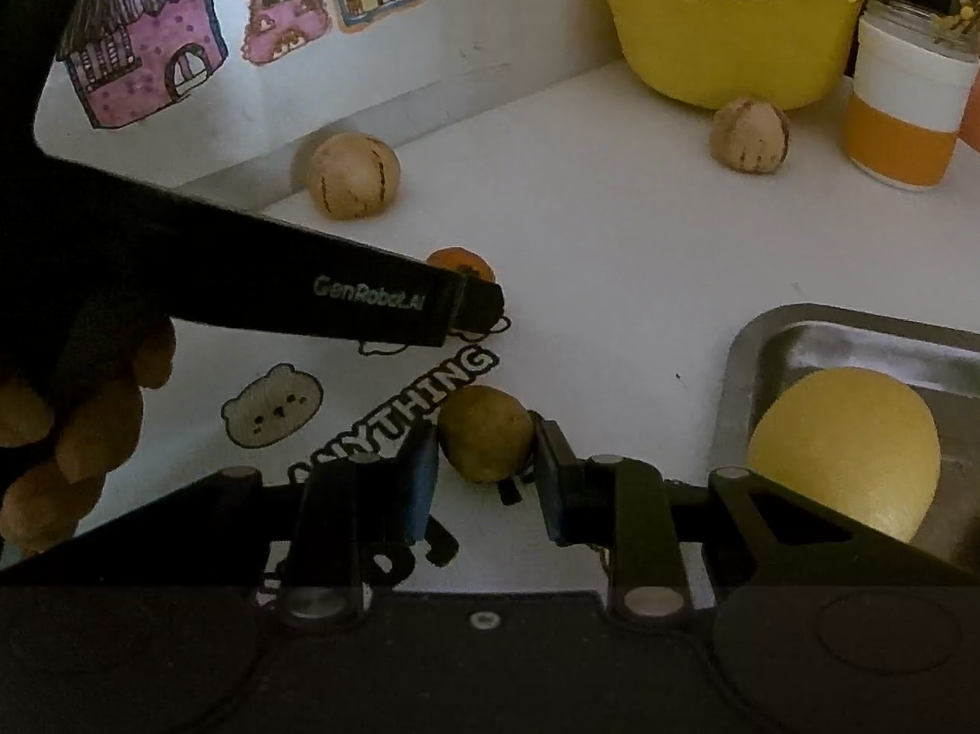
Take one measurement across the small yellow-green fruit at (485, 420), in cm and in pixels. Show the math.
True size ≈ 2.4 cm
Edge pixels: (485, 386), (485, 482)
Size in pixels = 482 − 386 = 96 px
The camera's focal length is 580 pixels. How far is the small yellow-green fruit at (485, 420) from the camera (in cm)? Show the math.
Depth = focal length × true size / size in pixels = 580 × 2.4 / 96 = 14.5 cm
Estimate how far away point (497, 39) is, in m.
0.357
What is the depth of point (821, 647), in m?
0.043
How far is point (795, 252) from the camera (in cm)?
24.4
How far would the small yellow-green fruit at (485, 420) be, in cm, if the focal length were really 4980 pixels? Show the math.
Depth = focal length × true size / size in pixels = 4980 × 2.4 / 96 = 124.5 cm
